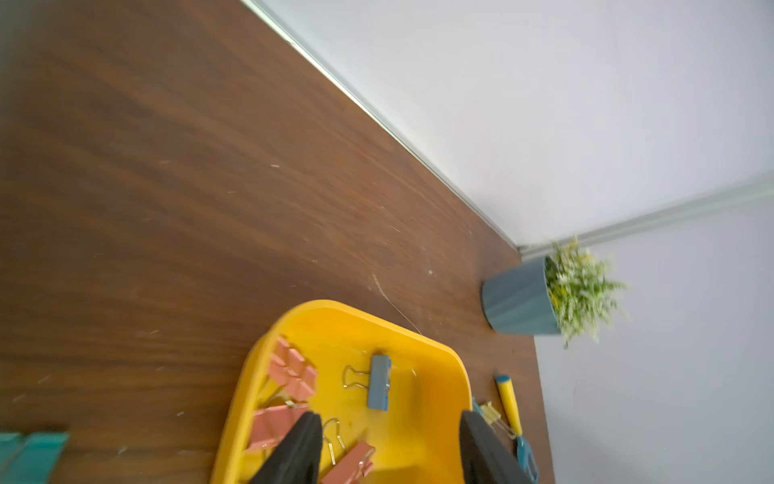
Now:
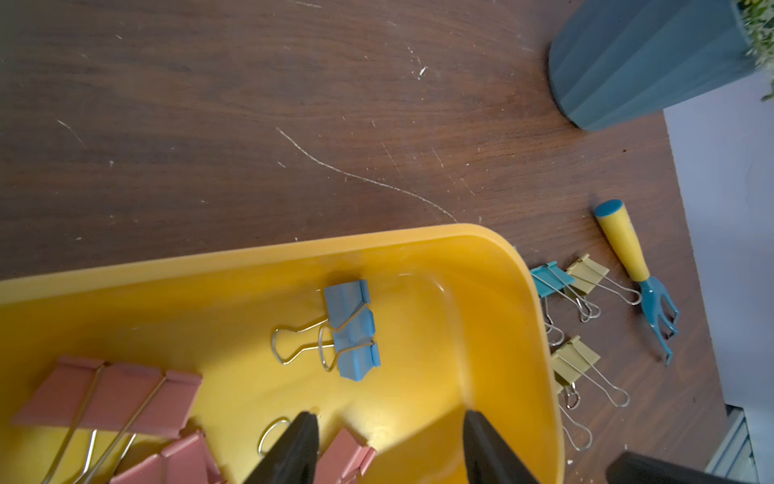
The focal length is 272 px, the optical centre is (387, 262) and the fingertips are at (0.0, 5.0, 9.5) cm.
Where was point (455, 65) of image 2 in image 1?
[443, 274]
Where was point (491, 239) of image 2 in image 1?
[455, 357]
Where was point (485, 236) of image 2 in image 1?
[454, 355]
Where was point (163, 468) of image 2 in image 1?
[290, 413]
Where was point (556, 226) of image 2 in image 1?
[476, 378]
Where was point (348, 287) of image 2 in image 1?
[384, 358]
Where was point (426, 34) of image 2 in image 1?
[434, 257]
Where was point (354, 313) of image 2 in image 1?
[383, 374]
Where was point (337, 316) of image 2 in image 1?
[374, 372]
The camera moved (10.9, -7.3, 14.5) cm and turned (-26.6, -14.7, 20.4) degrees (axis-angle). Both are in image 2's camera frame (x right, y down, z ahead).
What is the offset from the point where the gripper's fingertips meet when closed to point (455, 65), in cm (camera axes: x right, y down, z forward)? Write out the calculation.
Same point in image 1: (443, 274)
Lens distortion: small
Without the rotation = (443, 274) rotated by (26.6, 14.7, -20.4) degrees = (508, 96)
Disparity in x = 508 − 455 = 53 px
Pixels from centre = 508 − 387 = 121 px
Depth = (focal length × move right − pixels from centre × move ahead) ÷ disparity = (272 × 10.9 − 121 × 14.5) ÷ 53 = (2964.8 − 1754.5) ÷ 53 = 1210.3 ÷ 53 = 22.8 cm
Right of the camera ≈ 5.7 cm
Down from the camera ≈ -15.5 cm
From the fingertips = (right, down, depth) − fingertips = (5.7, -15.5, 22.8) − (0.0, 5.0, 9.5) = (5.7, -20.5, 13.3) cm
Would closing now pinch that exact spot? no
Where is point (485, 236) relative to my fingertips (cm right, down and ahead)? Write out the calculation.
Same point in image 1: (454, 355)
Lens distortion: small
Without the rotation = (454, 355) rotated by (26.6, 14.7, -20.4) degrees = (540, 185)
Disparity in x = 540 − 485 = 55 px
Pixels from centre = 540 − 387 = 153 px
Depth = (focal length × move right − pixels from centre × move ahead) ÷ disparity = (272 × 10.9 − 153 × 14.5) ÷ 55 = (2964.8 − 2218.5) ÷ 55 = 746.3 ÷ 55 = 13.6 cm
Right of the camera = (x − centre x) × depth ÷ focal length = (485 − 387) × 13.6 ÷ 272 = 4.9 cm
Down from the camera = (y − centre y) × depth ÷ focal length = (236 − 262) × 13.6 ÷ 272 = -1.3 cm
From the fingertips = (right, down, depth) − fingertips = (4.9, -1.3, 13.6) − (0.0, 5.0, 9.5) = (4.9, -6.3, 4.1) cm
Would closing now pinch that exact spot? no
